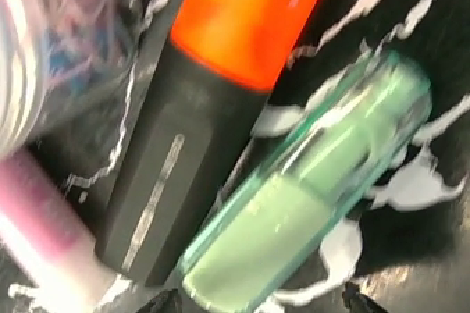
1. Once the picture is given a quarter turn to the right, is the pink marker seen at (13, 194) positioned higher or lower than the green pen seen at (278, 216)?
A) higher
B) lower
A
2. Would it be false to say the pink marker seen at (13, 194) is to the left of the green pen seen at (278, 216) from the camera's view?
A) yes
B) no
B
